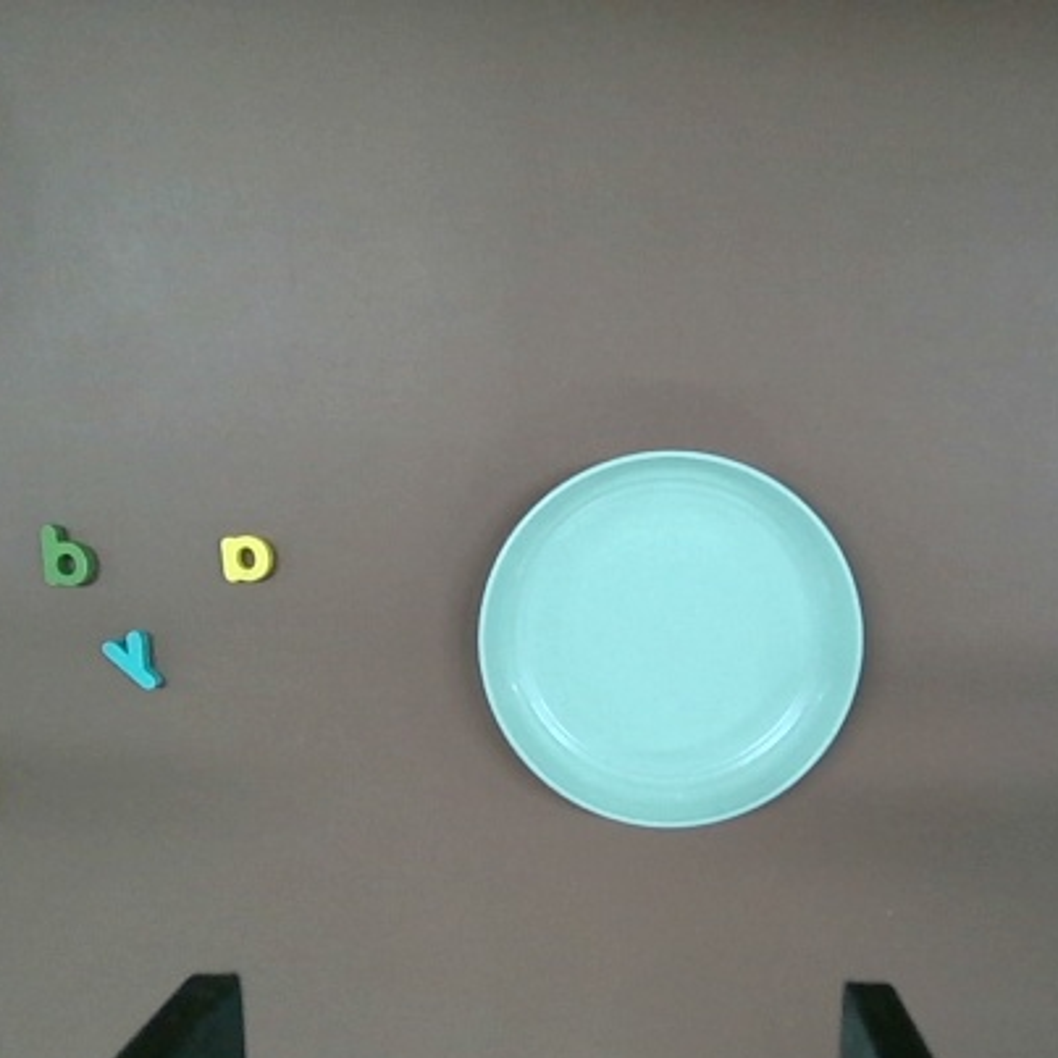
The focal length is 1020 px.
width of the green plate	19.8 cm
